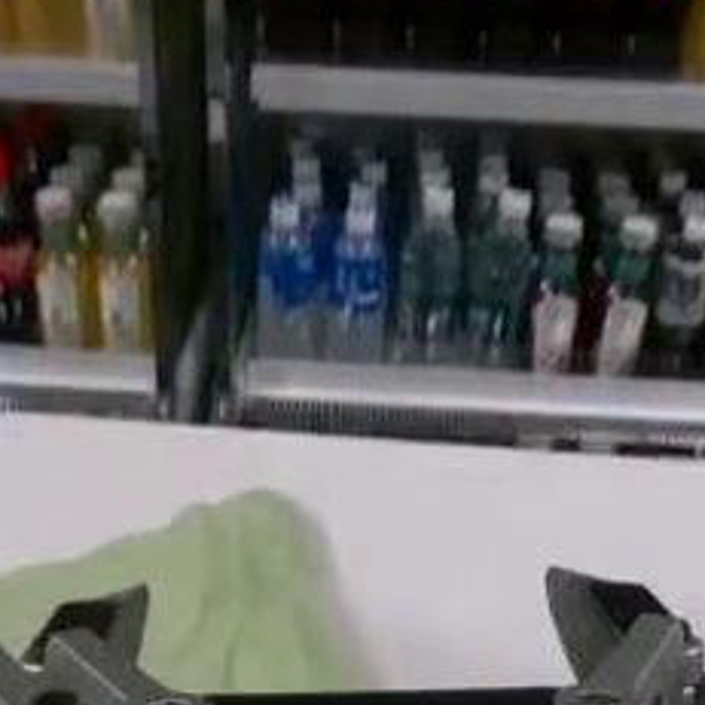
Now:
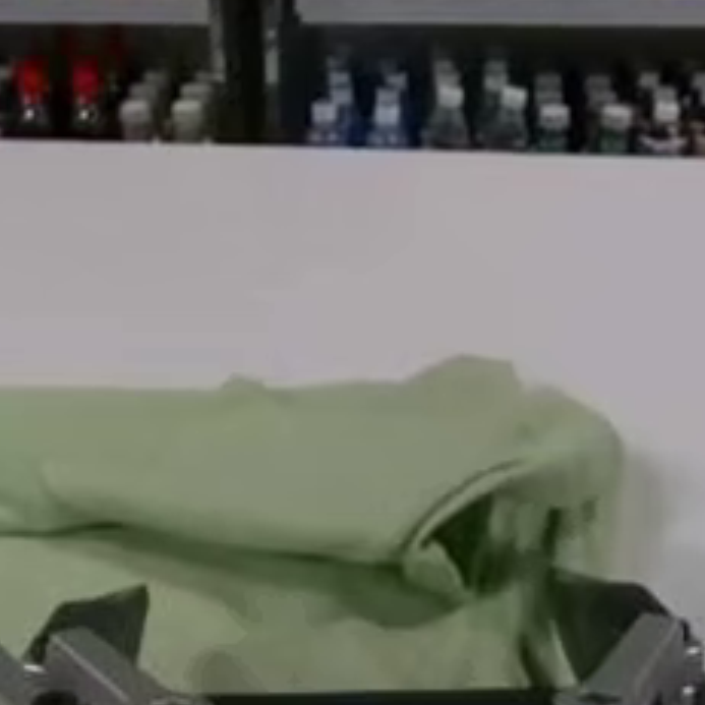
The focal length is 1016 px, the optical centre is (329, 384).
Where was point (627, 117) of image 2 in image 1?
[651, 233]
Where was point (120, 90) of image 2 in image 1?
[40, 172]
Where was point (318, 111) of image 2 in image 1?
[278, 211]
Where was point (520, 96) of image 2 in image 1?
[523, 202]
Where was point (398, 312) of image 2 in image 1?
out of view
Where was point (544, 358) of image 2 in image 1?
out of view
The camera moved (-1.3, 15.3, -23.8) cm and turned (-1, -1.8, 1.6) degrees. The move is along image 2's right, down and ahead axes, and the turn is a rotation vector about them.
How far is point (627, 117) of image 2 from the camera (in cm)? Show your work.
Same point in image 1: (651, 233)
Lens distortion: small
With the camera's turn undone = (651, 233) rotated by (1, 1.8, -1.6) degrees = (683, 204)
Shift in y = 204 − 117 = 87 px
Pixels from centre = 204 − 384 = -180 px
Depth = (focal length × move down − pixels from centre × move ahead) ÷ shift = (1016 × 15.3 − (-180) × (-23.8)) ÷ 87 = (15544.8 − 4284) ÷ 87 = 11260.8 ÷ 87 = 129.4 cm
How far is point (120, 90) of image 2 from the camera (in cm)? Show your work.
Same point in image 1: (40, 172)
Lens distortion: small
With the camera's turn undone = (40, 172) rotated by (1, 1.8, -1.6) degrees = (67, 163)
Shift in y = 163 − 90 = 73 px
Pixels from centre = 163 − 384 = -221 px
Depth = (focal length × move down − pixels from centre × move ahead) ÷ shift = (1016 × 15.3 − (-221) × (-23.8)) ÷ 73 = (15544.8 − 5259.8) ÷ 73 = 10285 ÷ 73 = 140.9 cm
